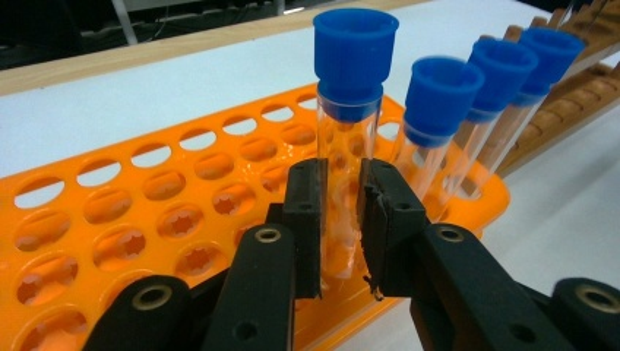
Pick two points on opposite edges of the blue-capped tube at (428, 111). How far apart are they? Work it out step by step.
Real span ~ 3.0 cm
Endpoints: (399, 168), (456, 59)
Span in the image = sqrt((456 - 399)**2 + (168 - 59)**2) = 123 px
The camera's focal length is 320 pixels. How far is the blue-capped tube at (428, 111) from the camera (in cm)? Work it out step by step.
Distance from the camera = focal length * real span / span in the image = 320 * 3.0 / 123 = 7.8 cm
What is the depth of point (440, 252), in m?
0.066
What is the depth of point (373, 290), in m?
0.090
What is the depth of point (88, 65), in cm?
33.8
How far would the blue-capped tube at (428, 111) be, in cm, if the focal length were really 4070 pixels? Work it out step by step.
Distance from the camera = focal length * real span / span in the image = 4070 * 3.0 / 123 = 99.3 cm
